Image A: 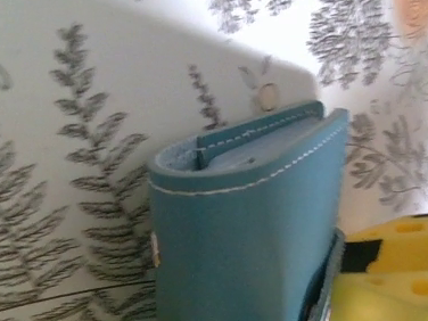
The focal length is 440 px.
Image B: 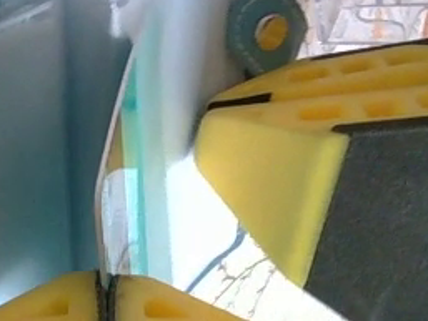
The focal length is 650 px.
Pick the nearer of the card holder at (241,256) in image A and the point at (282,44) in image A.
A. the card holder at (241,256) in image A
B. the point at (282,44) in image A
A
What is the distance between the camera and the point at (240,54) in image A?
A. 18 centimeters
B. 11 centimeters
B
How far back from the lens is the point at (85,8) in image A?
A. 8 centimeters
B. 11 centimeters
A
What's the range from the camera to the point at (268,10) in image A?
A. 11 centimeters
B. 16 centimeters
A
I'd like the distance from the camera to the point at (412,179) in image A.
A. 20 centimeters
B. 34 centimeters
A
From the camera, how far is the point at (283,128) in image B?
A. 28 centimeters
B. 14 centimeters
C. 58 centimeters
B
